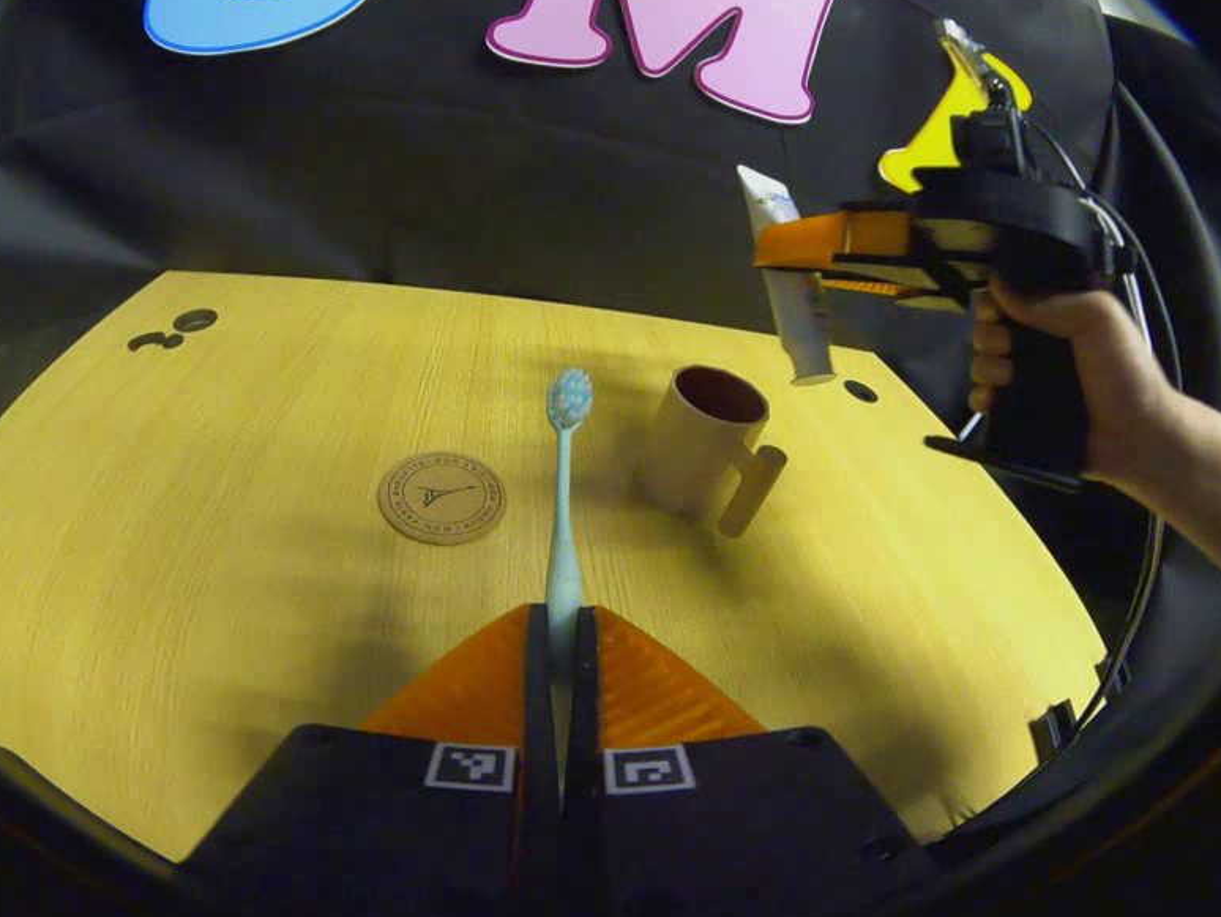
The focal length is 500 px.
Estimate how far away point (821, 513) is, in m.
0.377
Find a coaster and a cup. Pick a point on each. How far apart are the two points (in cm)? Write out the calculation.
Coaster: at (442, 497), depth ≈ 33.1 cm
Cup: at (707, 442), depth ≈ 32.1 cm
Difference in the image plane ≈ 18.2 cm
Depth difference = 33.1 − 32.1 = 1.0 cm
Distance = √(difference in the image plane² + depth difference²) = √(18.2² + 1.0²) = 18.2 cm
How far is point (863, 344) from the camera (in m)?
0.676
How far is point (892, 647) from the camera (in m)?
0.262
